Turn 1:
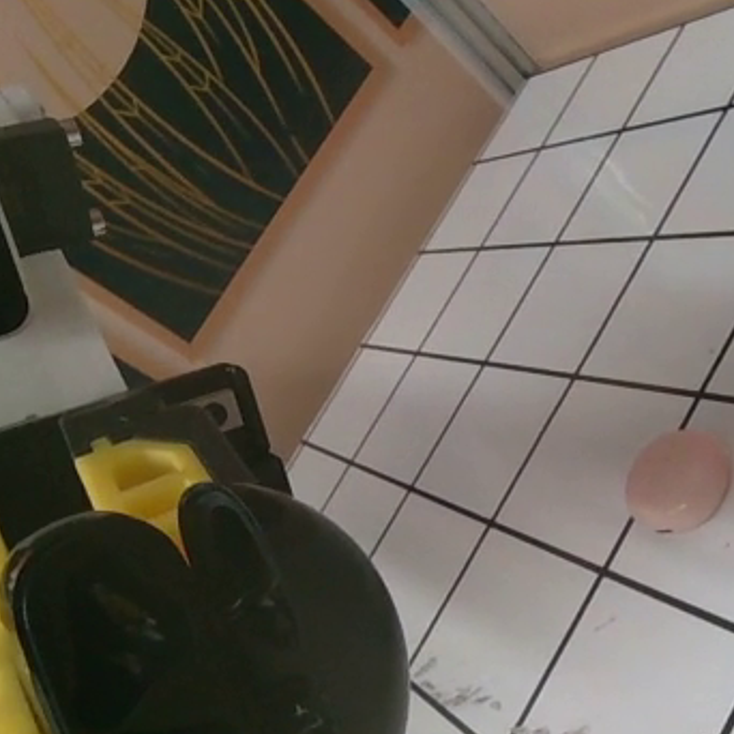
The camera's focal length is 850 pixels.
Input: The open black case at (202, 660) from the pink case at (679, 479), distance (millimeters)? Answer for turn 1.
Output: 296mm.
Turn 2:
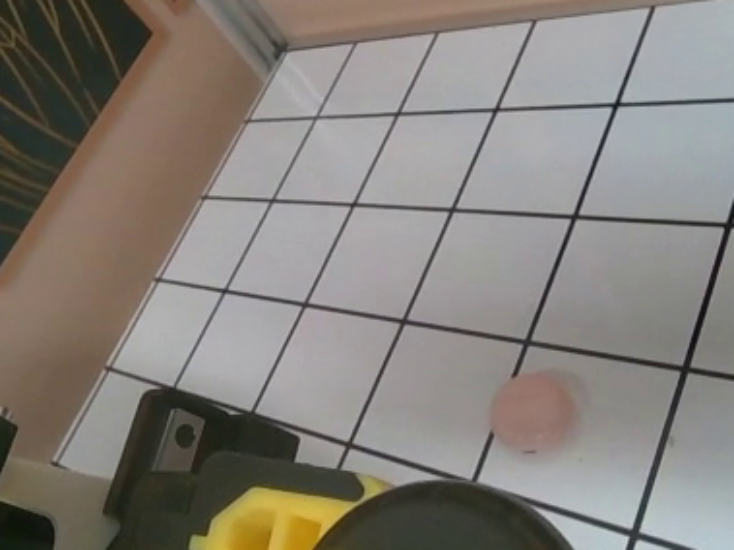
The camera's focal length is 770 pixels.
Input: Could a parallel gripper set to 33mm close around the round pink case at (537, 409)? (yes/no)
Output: No.
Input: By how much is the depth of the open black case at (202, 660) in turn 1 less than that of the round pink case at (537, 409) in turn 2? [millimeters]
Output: 344mm.
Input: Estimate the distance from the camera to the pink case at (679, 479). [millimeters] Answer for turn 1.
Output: 381mm.
